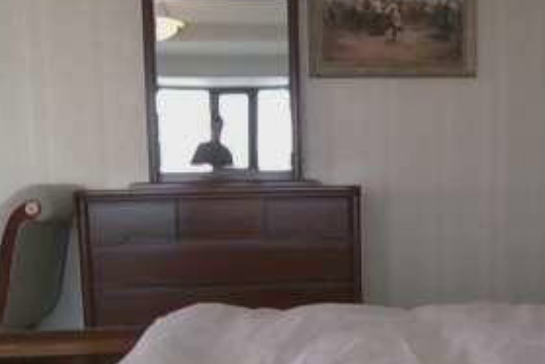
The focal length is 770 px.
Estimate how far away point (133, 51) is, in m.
3.531
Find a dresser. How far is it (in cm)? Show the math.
Position in the image: (165, 249)
Edges: (80, 259), (359, 242)
Apparent size = √((359 - 80)² + (259 - 242)²) = 280 px
Real size ≈ 114.6 cm
Depth = focal length × real size / apparent size = 770 × 114.6 / 280 = 315.1 cm
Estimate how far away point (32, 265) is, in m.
3.032
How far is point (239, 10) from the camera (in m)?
3.537
